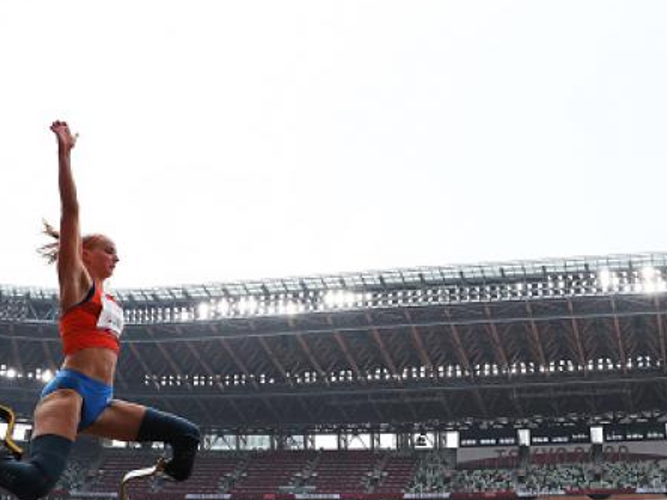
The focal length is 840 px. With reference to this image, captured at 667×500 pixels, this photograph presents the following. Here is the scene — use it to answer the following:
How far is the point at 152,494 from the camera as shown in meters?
56.4

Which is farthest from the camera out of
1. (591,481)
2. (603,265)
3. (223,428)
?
(223,428)

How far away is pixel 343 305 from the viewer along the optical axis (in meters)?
46.1

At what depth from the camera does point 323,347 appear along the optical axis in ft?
163

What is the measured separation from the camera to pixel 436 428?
190 ft

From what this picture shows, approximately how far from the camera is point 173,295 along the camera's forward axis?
4917 cm

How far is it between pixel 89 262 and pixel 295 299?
42053 mm

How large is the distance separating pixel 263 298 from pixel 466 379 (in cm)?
1303

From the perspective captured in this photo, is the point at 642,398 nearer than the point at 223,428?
Yes

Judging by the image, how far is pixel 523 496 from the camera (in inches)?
1949

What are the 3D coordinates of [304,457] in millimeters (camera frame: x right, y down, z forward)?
(-2002, 14509, 59170)

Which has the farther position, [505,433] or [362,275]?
[505,433]

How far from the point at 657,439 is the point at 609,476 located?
464cm

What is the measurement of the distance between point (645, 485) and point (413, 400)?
1474 centimetres

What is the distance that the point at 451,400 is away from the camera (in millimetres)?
53731

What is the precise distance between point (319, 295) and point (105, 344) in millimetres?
41901

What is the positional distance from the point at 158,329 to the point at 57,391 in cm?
4624

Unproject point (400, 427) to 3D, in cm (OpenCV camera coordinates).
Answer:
(472, 1242, 5878)

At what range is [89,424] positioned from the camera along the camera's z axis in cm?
491

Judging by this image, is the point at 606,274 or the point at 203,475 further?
the point at 203,475

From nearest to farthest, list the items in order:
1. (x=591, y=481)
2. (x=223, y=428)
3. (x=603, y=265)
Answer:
(x=603, y=265) < (x=591, y=481) < (x=223, y=428)

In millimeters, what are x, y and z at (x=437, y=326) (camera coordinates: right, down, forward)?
(5710, 4178, 45481)

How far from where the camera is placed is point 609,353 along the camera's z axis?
47.1 meters
